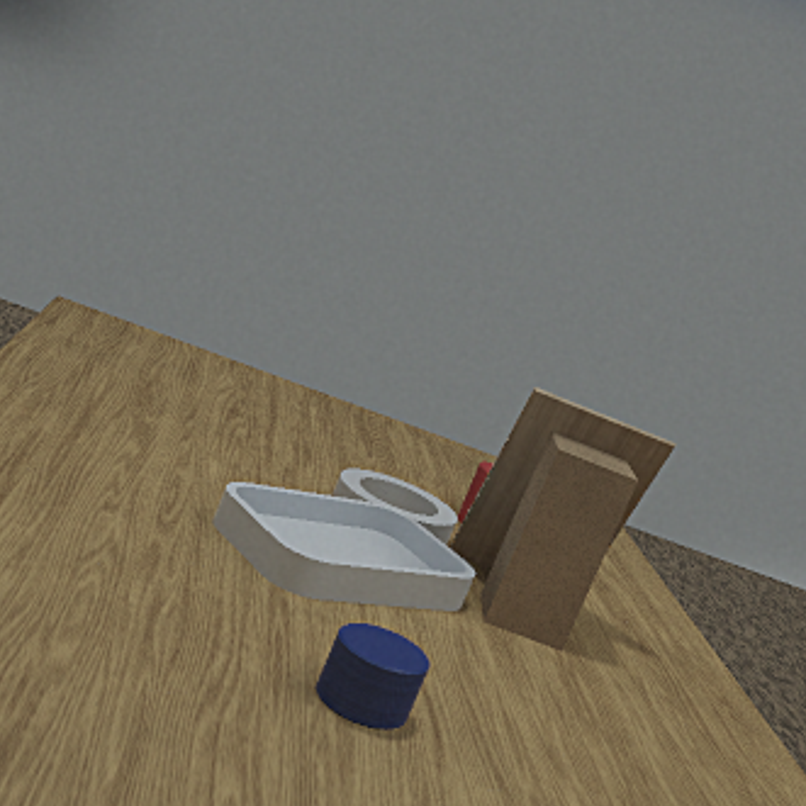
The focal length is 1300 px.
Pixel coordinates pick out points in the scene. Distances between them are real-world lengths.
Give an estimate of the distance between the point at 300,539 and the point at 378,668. 27 cm
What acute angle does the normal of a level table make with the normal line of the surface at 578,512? 90 deg
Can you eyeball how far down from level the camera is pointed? 11 deg
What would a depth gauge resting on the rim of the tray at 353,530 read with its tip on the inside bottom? 2 cm
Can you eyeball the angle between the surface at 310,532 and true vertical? 89 deg
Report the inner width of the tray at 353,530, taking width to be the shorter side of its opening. 12 cm
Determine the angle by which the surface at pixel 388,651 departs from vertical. 90 deg
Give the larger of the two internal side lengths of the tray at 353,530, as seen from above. 17 cm
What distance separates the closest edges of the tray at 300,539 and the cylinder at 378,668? 11 cm
